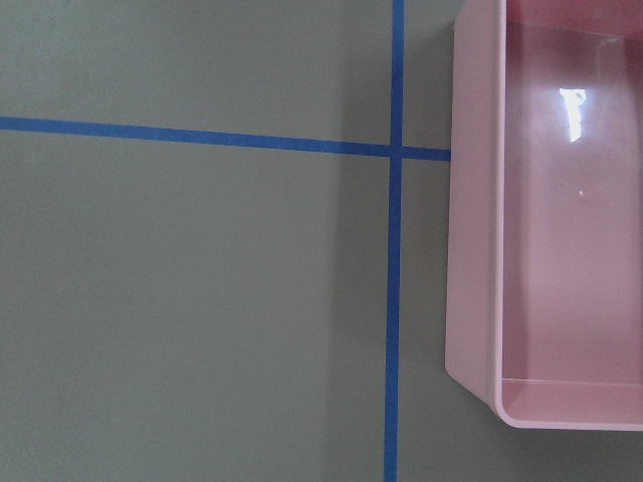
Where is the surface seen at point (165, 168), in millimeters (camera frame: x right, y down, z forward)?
(-118, -57, 353)

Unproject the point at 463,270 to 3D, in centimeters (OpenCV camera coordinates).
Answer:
(9.9, 1.9, 32.9)

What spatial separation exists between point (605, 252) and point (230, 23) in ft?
1.163

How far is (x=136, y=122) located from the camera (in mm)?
354

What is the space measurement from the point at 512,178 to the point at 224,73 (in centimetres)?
24.5

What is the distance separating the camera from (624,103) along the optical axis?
1.305 feet

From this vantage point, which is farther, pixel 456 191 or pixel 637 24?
pixel 637 24

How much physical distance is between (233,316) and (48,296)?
131 millimetres

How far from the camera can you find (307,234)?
0.359 meters

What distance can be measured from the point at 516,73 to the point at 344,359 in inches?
10.83

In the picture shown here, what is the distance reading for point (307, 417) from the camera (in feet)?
1.127

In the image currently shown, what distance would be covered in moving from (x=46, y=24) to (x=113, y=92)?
0.241 ft

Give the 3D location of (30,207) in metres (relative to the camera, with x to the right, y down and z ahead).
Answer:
(-0.211, -0.026, 0.338)

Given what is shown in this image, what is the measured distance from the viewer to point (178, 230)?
0.349m

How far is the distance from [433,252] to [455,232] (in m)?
0.025

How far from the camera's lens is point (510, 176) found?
1.243 ft

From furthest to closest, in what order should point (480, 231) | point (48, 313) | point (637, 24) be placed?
point (637, 24) > point (48, 313) > point (480, 231)

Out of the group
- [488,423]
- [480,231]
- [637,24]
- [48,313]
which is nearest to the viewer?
[480,231]

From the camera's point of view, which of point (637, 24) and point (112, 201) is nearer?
point (112, 201)

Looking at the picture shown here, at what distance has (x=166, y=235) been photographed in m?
0.347

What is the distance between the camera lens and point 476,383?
0.942 feet

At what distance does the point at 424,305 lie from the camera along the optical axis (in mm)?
363

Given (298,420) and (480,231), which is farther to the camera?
(298,420)
